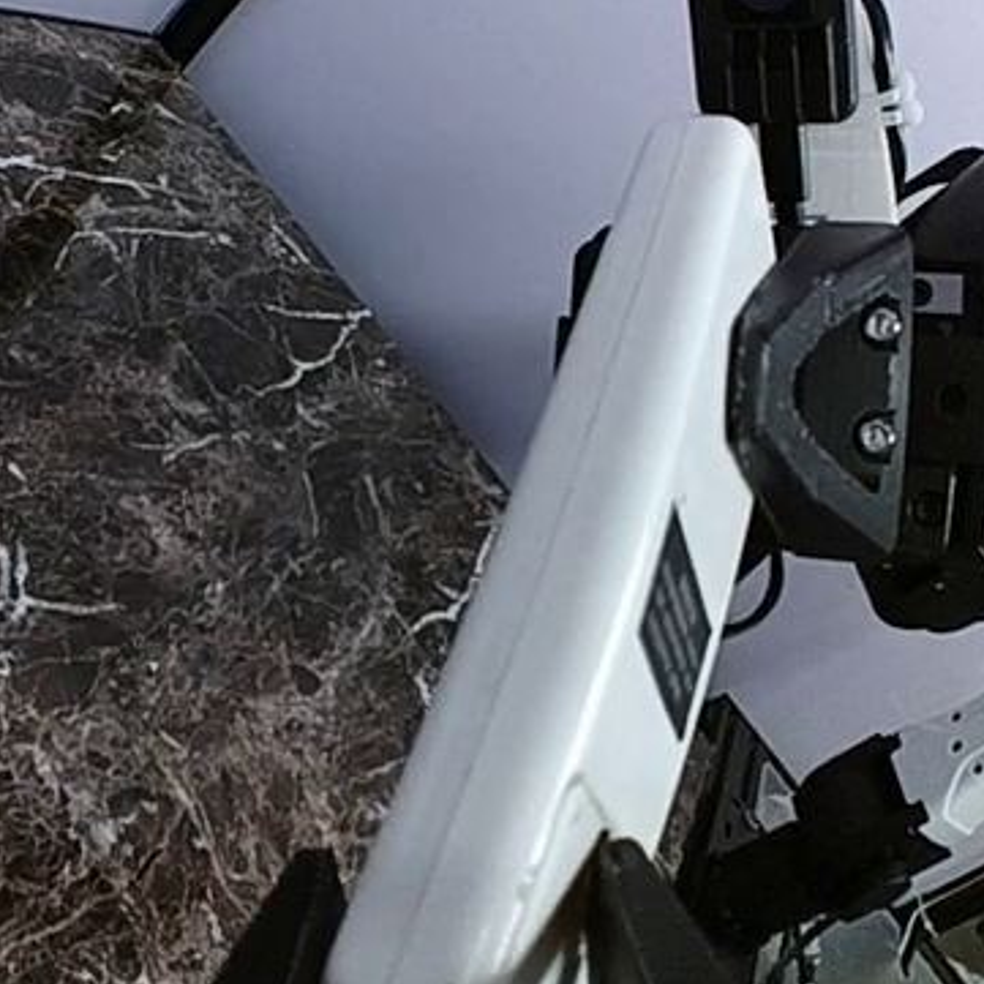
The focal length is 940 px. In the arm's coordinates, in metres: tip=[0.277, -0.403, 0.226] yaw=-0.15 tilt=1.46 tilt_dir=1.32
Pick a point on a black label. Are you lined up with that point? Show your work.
Black label: at (677, 631)
Going straight down, the gripper lands at: (468, 883)
Gap right in the image ≈ 0.008 m
Gap up in the image ≈ 0.025 m
Image right, in the arm's axes = (cos(yaw), sin(yaw)) = (cos(-0.15), sin(-0.15)) = (0.989, -0.149)
Image up, in the arm's axes = (-sin(yaw), cos(yaw)) = (0.149, 0.989)
Move = gap right × image right + gap up × image up = 0.008 × (0.989, -0.149) + 0.025 × (0.149, 0.989) = (0.012, 0.024) m
Goal = tip + move = (0.277, -0.403) + (0.012, 0.024) = (0.289, -0.379) m
Distance to move = √(0.012² + 0.024²) = 0.027 m
Lined up (within 0.02 m)? 0.027 ≥ 0.02, so no
